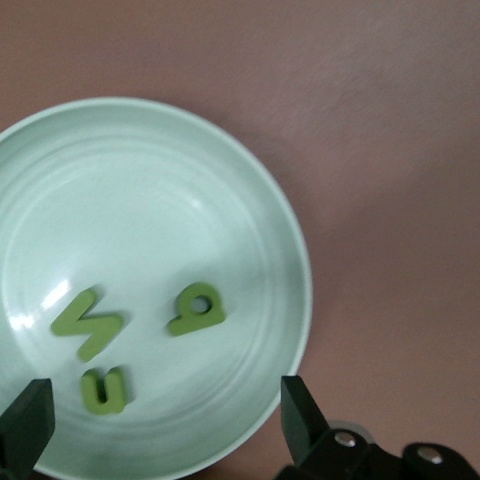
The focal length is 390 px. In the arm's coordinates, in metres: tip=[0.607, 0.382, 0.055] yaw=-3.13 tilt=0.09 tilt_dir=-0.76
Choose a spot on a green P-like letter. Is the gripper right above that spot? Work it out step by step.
Green P-like letter: pixel (199, 309)
Where the gripper would land: (180, 344)
Offset right in the image ≈ 0.011 m
Offset up in the image ≈ 0.020 m
Image right, in the arm's axes = (cos(yaw), sin(yaw)) = (cos(-3.13), sin(-3.13)) = (-1.000, -0.012)
Image up, in the arm's axes = (-sin(yaw), cos(yaw)) = (0.012, -1.000)
Move = offset right × image right + offset up × image up = 0.011 × (-1.000, -0.012) + 0.020 × (0.012, -1.000) = (-0.011, -0.020) m
Goal = tip + move = (0.607, 0.382) + (-0.011, -0.020) = (0.596, 0.362) m
Length of the move = √((-0.011)² + (-0.020)²) = 0.023 m
Lined up (within 0.02 m)? 0.023 ≥ 0.02, so no
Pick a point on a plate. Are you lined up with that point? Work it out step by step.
Plate: pixel (104, 207)
Where the gripper would land: (180, 344)
Offset right in the image ≈ -0.040 m
Offset up in the image ≈ 0.076 m
Image right, in the arm's axes = (cos(yaw), sin(yaw)) = (cos(-3.13), sin(-3.13)) = (-1.000, -0.012)
Image up, in the arm's axes = (-sin(yaw), cos(yaw)) = (0.012, -1.000)
Move = offset right × image right + offset up × image up = -0.040 × (-1.000, -0.012) + 0.076 × (0.012, -1.000) = (0.041, -0.076) m
Goal = tip + move = (0.607, 0.382) + (0.041, -0.076) = (0.648, 0.306) m
Length of the move = √(0.041² + (-0.076)²) = 0.086 m
Lined up (within 0.02 m)? 0.086 ≥ 0.02, so no
